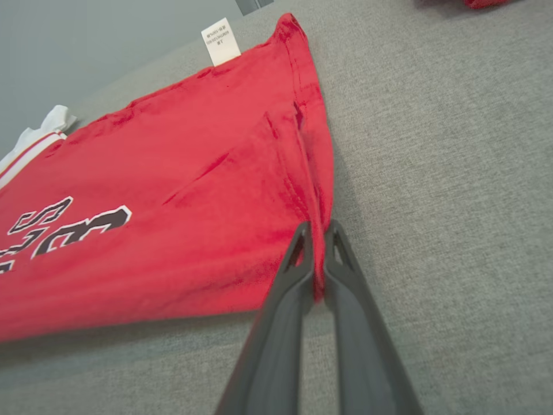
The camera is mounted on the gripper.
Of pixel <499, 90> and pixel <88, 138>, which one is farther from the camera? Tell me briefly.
Looks like pixel <88, 138>.
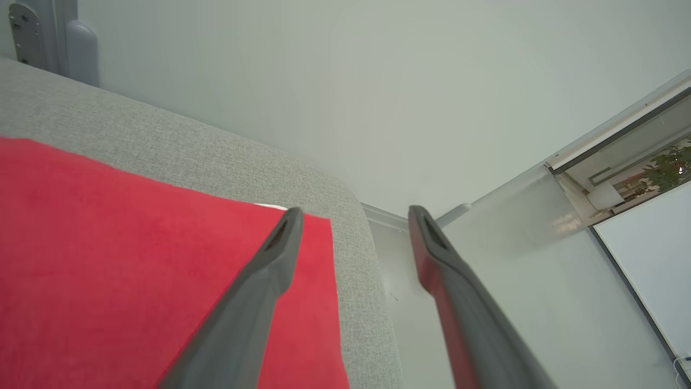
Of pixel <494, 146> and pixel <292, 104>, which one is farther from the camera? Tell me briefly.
Looks like pixel <494, 146>.
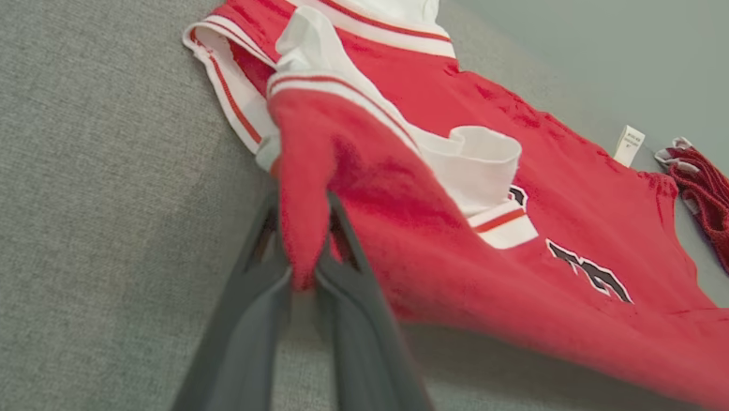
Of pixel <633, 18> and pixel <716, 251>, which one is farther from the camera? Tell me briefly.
Looks like pixel <633, 18>.
